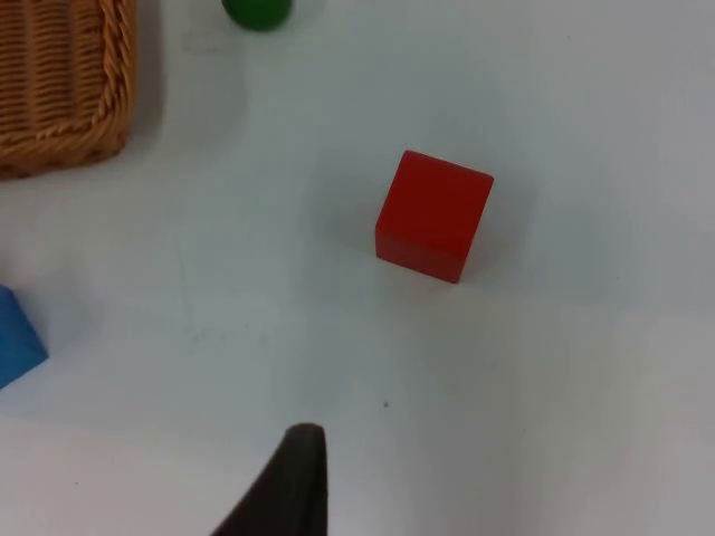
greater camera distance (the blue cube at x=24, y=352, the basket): the basket
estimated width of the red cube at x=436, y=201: 47 millimetres
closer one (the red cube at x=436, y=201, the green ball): the red cube
